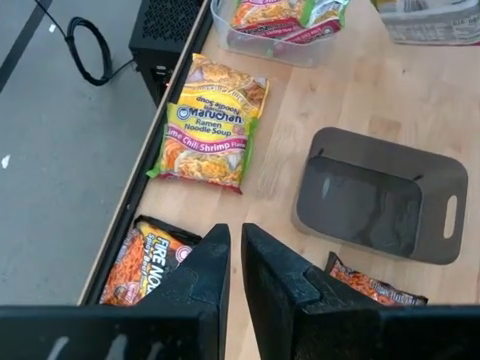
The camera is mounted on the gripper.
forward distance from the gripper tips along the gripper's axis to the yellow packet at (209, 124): 37.3 cm
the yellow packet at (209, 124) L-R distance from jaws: left 1.4 cm
